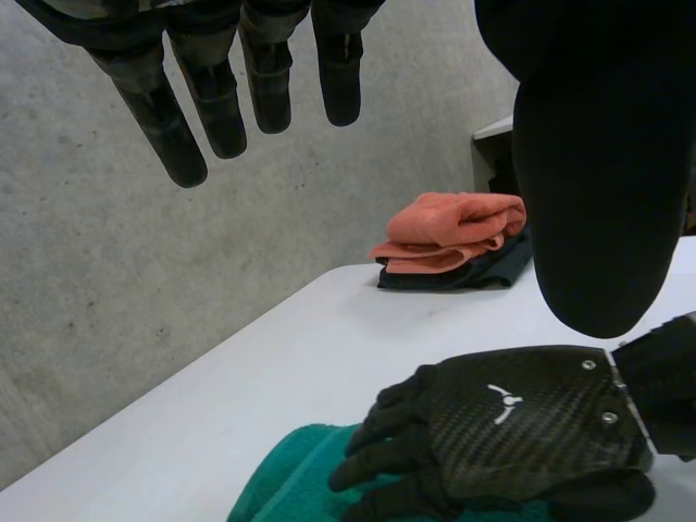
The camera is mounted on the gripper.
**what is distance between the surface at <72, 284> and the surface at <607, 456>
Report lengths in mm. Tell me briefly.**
Best guess: 675 mm.

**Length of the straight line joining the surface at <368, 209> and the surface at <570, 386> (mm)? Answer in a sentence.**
That's roughly 991 mm.

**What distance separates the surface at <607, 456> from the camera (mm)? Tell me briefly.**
179 mm, roughly.

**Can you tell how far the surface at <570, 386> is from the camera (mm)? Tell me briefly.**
Maybe 201 mm.

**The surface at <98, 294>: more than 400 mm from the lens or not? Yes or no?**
Yes

